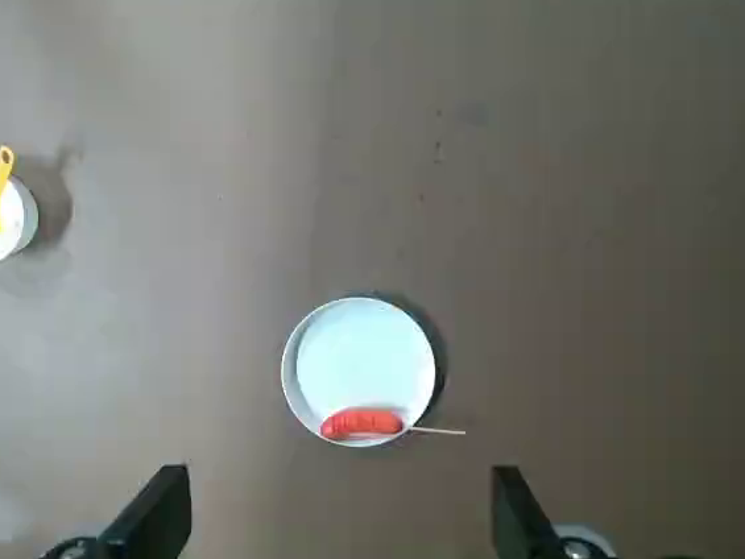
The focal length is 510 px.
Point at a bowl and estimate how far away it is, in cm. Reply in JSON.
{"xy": [15, 228], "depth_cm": 58.5}
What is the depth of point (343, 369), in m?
0.62
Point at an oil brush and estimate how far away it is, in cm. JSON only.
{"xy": [0, 191], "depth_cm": 56.4}
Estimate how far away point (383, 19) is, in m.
0.58
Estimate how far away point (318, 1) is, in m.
0.58
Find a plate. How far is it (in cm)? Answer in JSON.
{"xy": [360, 344], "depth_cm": 62.1}
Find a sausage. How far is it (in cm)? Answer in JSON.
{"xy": [360, 423], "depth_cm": 60.9}
